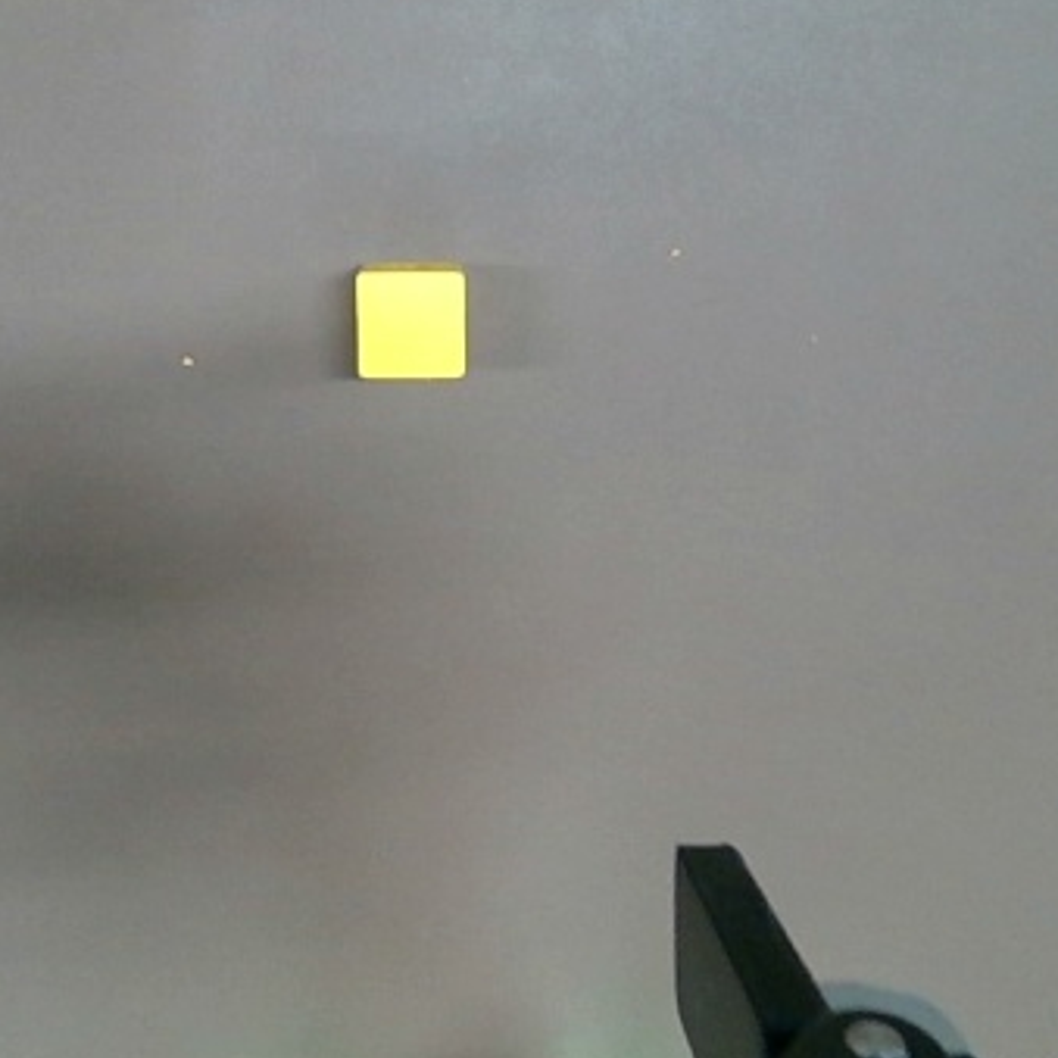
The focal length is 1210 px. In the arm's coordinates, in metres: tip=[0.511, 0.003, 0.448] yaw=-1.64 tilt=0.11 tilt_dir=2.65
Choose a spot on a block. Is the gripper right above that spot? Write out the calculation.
Block: at (410, 323)
Where the gripper would land: (407, 374)
Gap right in the image ≈ 0.001 m
Gap up in the image ≈ 0.024 m
Image right, in the arm's axes = (cos(yaw), sin(yaw)) = (cos(-1.64), sin(-1.64)) = (-0.069, -0.998)
Image up, in the arm's axes = (-sin(yaw), cos(yaw)) = (0.998, -0.069)
Move = gap right × image right + gap up × image up = 0.001 × (-0.069, -0.998) + 0.024 × (0.998, -0.069) = (0.024, -0.003) m
Goal = tip + move = (0.511, 0.003) + (0.024, -0.003) = (0.535, 0.000) m
Length of the move = √(0.024² + (-0.003)²) = 0.024 m
Lined up (within 0.02 m)? 0.024 ≥ 0.02, so no
